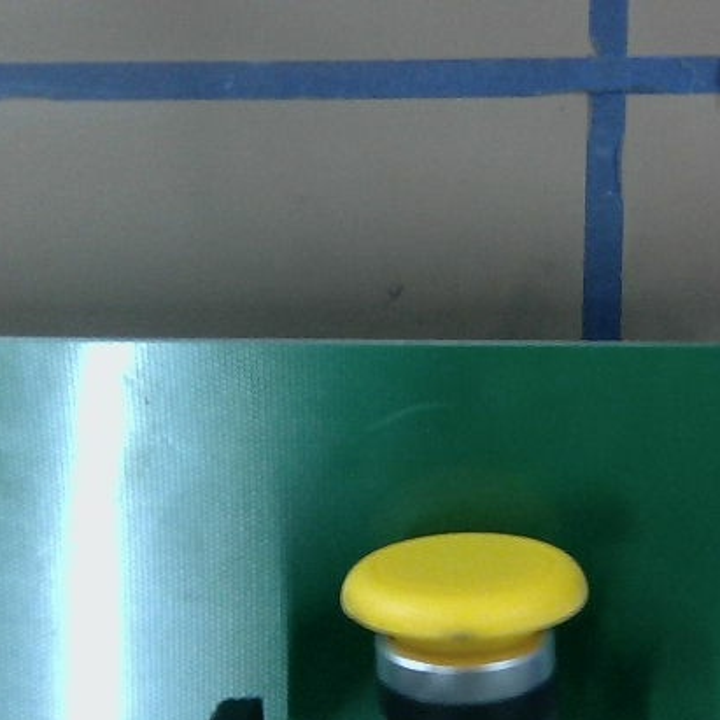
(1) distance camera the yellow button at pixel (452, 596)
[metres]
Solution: 0.132 m
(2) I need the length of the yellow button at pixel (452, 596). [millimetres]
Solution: 42 mm
